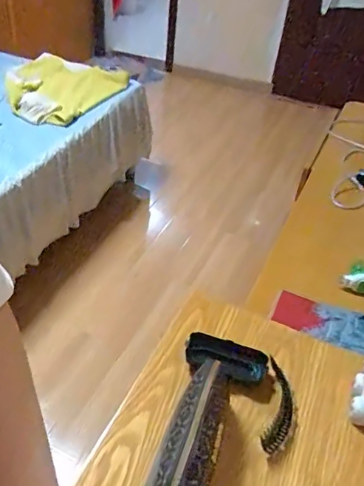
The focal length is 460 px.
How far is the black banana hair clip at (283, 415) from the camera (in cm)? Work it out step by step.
Edge pixels: (279, 367), (269, 457)
Real size: about 11.5 cm
Size in pixels = sqrt((279 - 269)^2 + (457 - 367)^2) = 91 px
Depth = focal length * real size / size in pixels = 460 * 11.5 / 91 = 58.1 cm
